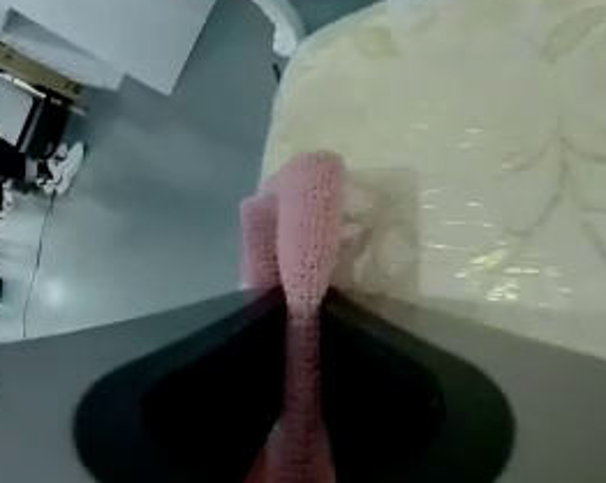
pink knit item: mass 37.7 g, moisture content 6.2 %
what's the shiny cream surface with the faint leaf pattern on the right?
A covered tabletop

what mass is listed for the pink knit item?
The pink knit item's mass is listed as 37.7 g.

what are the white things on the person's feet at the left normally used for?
Wearing on the feet to walk

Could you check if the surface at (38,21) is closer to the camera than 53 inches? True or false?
true

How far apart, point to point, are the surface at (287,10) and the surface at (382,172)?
26.6 inches

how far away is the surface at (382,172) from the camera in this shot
4.4 inches

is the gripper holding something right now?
Yes, it is.

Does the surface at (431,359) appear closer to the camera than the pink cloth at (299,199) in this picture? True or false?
true

